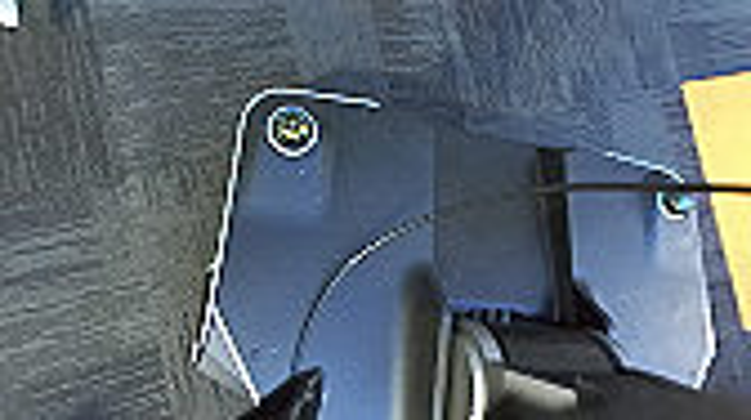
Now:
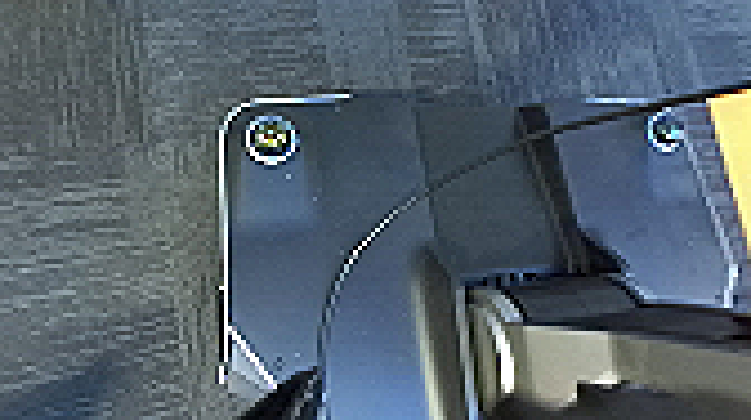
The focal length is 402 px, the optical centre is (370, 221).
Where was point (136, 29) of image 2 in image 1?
[91, 54]
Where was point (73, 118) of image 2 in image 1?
[30, 158]
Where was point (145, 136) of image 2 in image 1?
[111, 171]
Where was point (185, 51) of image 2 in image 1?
[147, 75]
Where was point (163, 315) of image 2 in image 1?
[148, 355]
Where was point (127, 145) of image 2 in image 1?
[92, 182]
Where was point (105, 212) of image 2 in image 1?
[75, 256]
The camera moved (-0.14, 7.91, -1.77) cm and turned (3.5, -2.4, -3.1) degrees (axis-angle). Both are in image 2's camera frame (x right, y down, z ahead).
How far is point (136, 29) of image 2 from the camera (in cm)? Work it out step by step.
Match in image 1: (91, 54)
Lens distortion: small
Corrected for the turn = (91, 54) rotated by (-3.5, 2.4, 3.1) degrees = (130, 73)
Shift in y = 73 - 29 = 44 px
Pixels from centre = 73 - 221 = -148 px
Depth = (focal length · move down - pixels from centre · move ahead) / shift = (402 · 7.91 - (-148) · (-1.77)) / 44 = (3179.82 - 261.96) / 44 = 2917.86 / 44 = 66.3 cm
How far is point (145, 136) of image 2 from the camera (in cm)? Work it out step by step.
Match in image 1: (111, 171)
Lens distortion: small
Corrected for the turn = (111, 171) rotated by (-3.5, 2.4, 3.1) degrees = (138, 184)
Shift in y = 184 - 136 = 48 px
Pixels from centre = 184 - 221 = -37 px
Depth = (focal length · move down - pixels from centre · move ahead) / shift = (402 · 7.91 - (-37) · (-1.77)) / 48 = (3179.82 - 65.49) / 48 = 3114.33 / 48 = 64.9 cm
